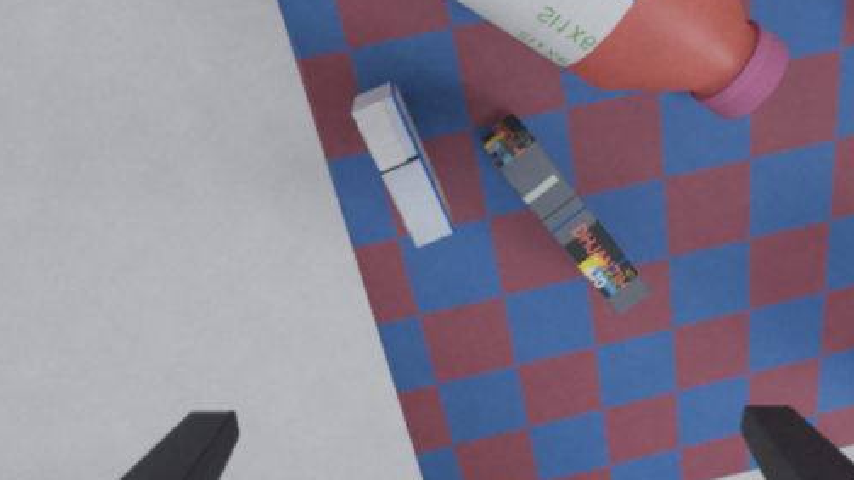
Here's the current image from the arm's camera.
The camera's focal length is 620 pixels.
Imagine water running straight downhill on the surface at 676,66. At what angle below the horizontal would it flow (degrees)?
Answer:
41 deg
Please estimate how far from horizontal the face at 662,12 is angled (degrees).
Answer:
7 deg
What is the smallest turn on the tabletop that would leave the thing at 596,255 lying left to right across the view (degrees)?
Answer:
50 deg
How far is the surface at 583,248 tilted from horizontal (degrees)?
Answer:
0 deg
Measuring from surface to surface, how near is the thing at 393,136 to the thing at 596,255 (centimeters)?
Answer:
2.1 cm
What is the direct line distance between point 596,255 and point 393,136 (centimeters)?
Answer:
8.4 cm
